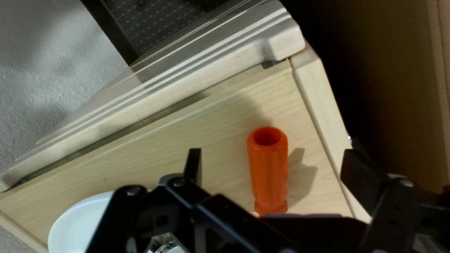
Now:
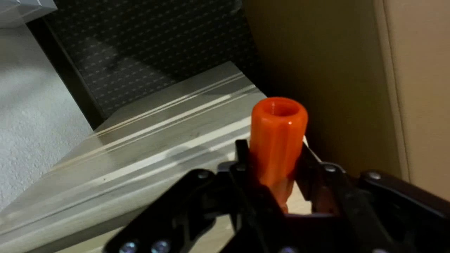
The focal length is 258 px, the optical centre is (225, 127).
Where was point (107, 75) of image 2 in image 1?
[138, 13]
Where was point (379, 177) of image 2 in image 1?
on the gripper
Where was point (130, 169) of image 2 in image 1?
[137, 89]
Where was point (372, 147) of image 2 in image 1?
[406, 48]
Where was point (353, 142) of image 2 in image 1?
[388, 49]
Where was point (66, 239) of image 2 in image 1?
[84, 150]
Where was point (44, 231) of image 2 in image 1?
[65, 143]
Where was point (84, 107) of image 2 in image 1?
[121, 48]
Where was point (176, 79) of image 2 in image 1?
[206, 10]
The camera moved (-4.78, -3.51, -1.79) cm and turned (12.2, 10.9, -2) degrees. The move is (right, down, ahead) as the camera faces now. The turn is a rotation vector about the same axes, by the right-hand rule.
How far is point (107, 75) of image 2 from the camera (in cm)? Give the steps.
In image 1: (138, 13)
Lens distortion: small
Corrected for the turn = (138, 13) rotated by (-12.2, -10.9, 2) degrees = (91, 64)
Disparity in x = 91 - 107 = -16 px
Pixels from centre = 91 - 225 = -134 px
Depth = (focal length * move right - pixels from centre * move ahead) / disparity = (258 * (-4.78) - (-134) * (-1.79)) / (-16) = (-1233.24 - 239.86) / (-16) = -1473.1 / (-16) = 92.1 cm
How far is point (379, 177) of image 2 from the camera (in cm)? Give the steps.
In image 1: it moves with the camera, so can't triangulate
Depth by eye ≈ 11.7 cm
